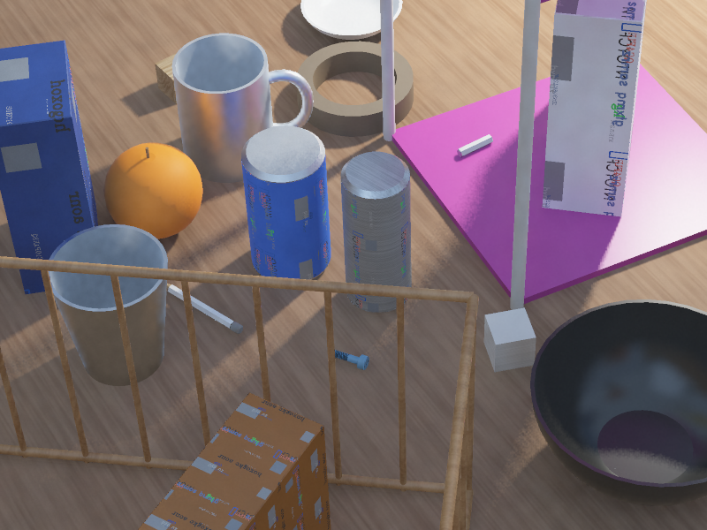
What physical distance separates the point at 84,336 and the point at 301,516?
25.5 cm

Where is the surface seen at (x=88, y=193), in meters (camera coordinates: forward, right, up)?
(1.413, -0.213, 0.057)

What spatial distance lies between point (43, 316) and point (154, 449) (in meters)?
0.172

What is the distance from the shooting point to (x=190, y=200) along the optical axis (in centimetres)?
144.9

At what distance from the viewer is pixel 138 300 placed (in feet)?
4.252

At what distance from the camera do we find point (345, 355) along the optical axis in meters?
1.375

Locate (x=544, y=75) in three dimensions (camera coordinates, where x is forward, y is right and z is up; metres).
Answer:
(1.619, 0.176, 0.175)

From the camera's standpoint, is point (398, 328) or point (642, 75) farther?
point (642, 75)

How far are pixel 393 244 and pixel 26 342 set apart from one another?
12.08 inches

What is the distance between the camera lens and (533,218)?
1.478 meters

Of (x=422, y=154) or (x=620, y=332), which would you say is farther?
(x=422, y=154)

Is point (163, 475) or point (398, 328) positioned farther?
point (163, 475)

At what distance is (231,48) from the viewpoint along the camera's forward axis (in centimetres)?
152.2

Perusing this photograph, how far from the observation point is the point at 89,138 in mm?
1578

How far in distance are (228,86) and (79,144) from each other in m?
0.209

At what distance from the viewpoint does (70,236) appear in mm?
1405

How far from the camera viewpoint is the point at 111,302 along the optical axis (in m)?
1.395
